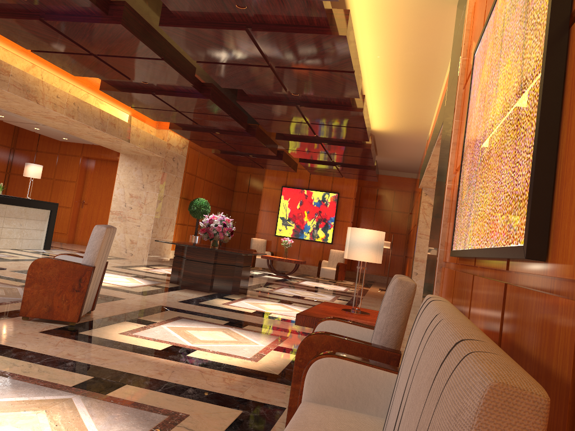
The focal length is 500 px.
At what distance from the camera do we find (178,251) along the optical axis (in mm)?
9003

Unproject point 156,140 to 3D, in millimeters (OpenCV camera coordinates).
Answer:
(-3310, -1410, 12614)

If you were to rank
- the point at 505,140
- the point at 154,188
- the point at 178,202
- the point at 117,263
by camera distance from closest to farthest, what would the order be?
the point at 505,140 < the point at 117,263 < the point at 154,188 < the point at 178,202

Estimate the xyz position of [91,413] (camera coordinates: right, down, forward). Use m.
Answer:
(-1.07, 1.18, 2.70)

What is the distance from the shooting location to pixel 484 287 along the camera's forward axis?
2343 millimetres

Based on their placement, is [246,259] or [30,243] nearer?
[246,259]

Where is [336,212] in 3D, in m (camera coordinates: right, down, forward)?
(1.63, 0.58, 16.68)

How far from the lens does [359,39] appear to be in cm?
740

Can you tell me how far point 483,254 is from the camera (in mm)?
2133

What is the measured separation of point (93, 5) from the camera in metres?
5.63

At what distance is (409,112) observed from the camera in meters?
10.8

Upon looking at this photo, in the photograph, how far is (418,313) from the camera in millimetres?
2032

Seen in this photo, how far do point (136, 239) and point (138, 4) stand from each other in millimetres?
7177

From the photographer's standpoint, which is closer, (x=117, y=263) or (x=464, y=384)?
(x=464, y=384)

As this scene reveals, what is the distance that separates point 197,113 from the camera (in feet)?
32.3

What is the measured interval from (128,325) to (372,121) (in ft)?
27.8

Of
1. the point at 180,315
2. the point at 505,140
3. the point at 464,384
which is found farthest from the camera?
the point at 180,315

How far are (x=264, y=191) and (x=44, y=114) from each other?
29.5 feet

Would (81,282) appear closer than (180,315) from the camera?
Yes

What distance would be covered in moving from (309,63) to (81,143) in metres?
11.2

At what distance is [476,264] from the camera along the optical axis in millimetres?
2654

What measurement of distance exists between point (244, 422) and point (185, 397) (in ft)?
1.63

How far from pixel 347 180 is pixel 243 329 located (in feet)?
38.1
